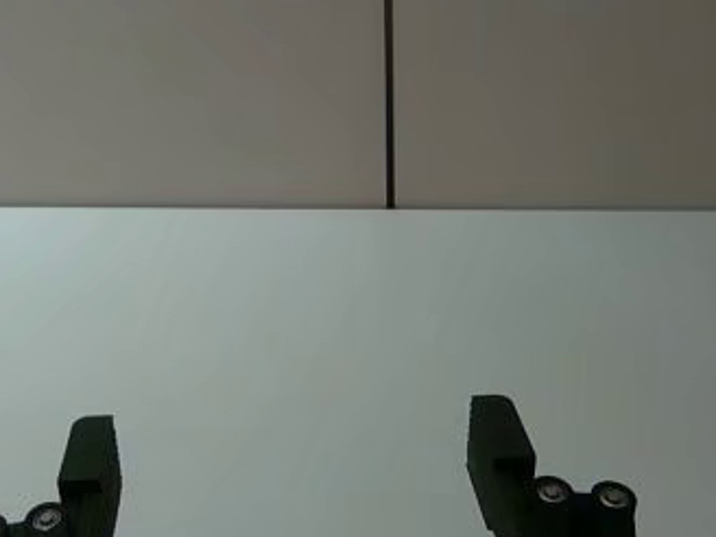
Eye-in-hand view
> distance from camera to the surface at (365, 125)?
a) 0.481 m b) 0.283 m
a
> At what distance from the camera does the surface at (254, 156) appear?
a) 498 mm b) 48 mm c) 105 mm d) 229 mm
a
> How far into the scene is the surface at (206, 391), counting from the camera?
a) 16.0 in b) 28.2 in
a
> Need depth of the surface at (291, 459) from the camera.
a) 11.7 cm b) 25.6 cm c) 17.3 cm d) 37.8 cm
d
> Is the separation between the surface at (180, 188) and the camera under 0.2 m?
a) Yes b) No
b
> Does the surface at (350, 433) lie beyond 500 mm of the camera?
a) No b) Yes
a
